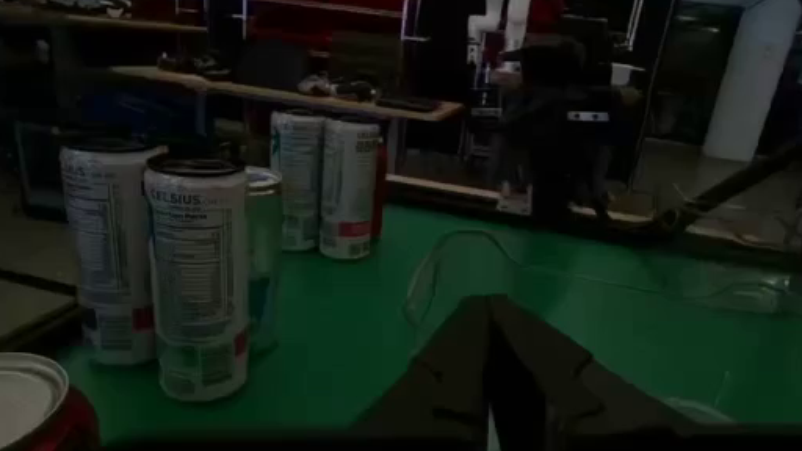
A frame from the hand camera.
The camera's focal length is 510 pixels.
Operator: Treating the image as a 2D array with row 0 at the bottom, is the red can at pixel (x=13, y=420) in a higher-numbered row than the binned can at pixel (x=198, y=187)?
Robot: No
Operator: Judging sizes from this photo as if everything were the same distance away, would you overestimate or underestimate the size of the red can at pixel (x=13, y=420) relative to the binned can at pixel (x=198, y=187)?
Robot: Overestimate
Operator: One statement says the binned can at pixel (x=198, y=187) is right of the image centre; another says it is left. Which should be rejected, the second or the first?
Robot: The first
